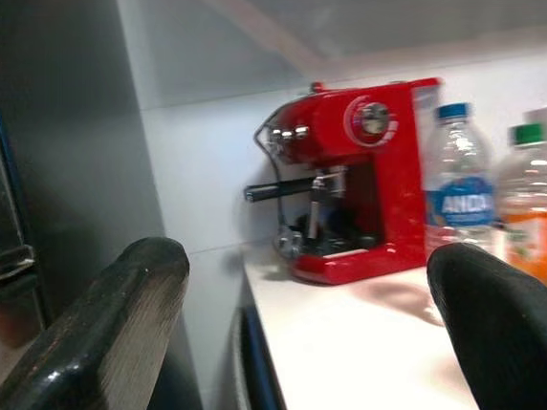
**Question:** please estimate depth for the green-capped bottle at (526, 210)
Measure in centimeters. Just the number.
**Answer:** 37.7

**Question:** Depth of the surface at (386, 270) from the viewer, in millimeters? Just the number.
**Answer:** 559

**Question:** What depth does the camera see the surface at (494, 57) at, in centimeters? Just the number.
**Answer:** 84.8

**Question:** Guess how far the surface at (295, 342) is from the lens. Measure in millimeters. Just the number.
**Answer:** 398

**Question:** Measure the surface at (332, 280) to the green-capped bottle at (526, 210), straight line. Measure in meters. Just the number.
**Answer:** 0.262

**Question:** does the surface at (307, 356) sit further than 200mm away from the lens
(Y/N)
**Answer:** Y

